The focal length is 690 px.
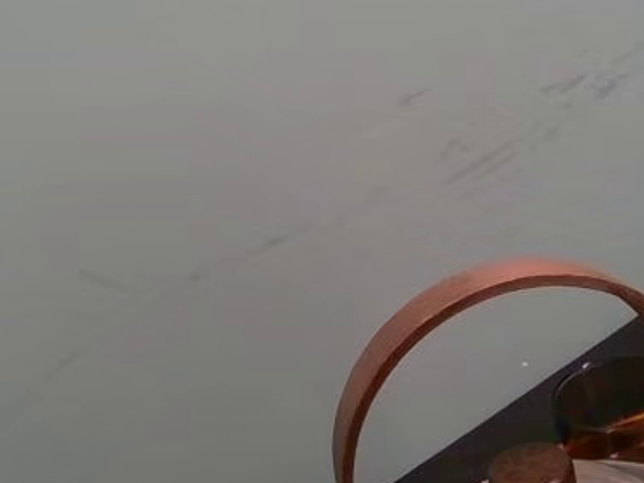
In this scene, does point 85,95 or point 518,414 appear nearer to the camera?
point 85,95

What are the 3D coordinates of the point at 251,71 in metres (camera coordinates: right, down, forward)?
(-0.040, -0.096, 0.387)

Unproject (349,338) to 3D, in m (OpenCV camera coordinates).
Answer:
(0.017, 0.062, 0.437)

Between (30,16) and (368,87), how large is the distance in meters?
0.19

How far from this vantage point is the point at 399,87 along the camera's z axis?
1.370ft

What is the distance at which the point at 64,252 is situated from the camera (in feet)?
1.22

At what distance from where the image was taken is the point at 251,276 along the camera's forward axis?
0.41m

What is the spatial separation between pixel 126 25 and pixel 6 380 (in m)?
0.21

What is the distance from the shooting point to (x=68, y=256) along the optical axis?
374mm

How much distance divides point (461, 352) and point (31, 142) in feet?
0.98

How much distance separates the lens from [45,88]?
0.35m

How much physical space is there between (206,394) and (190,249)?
0.09 meters

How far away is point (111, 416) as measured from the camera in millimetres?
398

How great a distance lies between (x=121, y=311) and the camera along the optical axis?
388 mm

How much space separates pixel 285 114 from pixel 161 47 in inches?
3.09

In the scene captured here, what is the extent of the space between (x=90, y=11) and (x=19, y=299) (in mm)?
159

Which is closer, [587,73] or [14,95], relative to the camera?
[14,95]

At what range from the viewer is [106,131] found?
369mm

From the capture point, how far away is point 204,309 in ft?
1.32

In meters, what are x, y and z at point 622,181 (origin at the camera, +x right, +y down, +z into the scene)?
(0.211, -0.042, 0.486)
